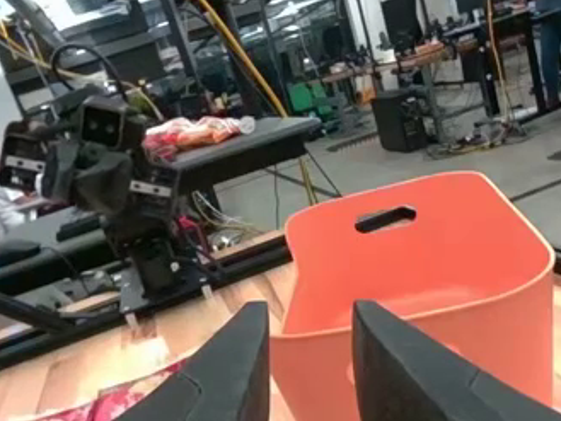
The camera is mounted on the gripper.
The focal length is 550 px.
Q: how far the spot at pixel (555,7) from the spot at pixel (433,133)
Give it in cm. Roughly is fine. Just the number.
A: 130
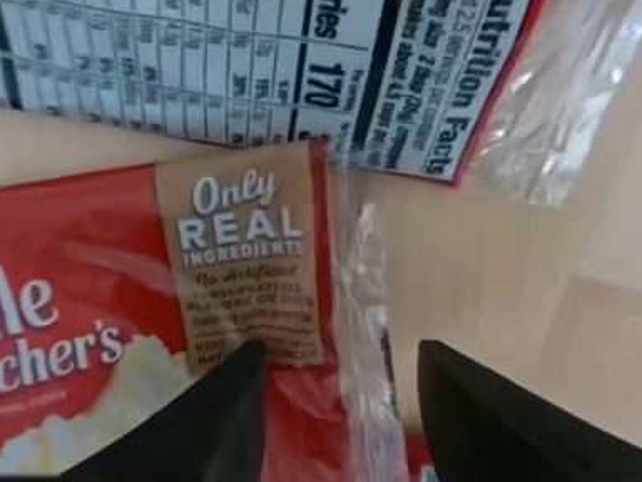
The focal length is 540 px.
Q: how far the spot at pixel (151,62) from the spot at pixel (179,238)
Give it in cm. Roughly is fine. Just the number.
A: 3
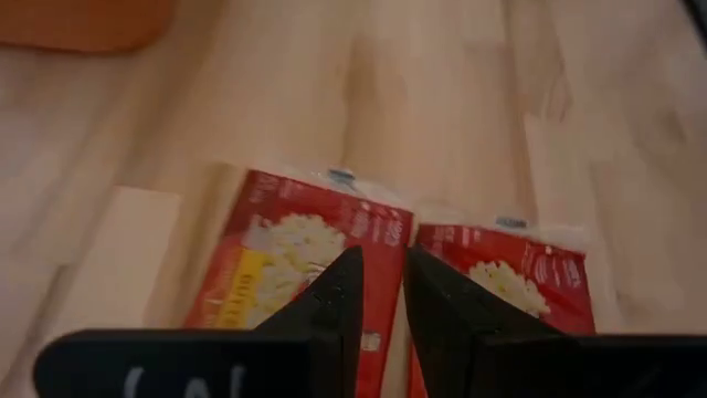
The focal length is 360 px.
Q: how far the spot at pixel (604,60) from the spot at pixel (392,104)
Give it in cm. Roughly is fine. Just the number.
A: 22
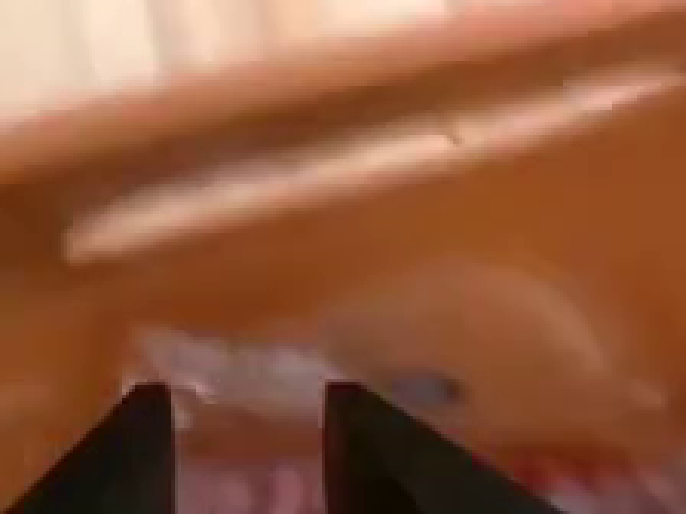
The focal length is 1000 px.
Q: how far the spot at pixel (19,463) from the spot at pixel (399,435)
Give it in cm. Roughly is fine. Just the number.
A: 9
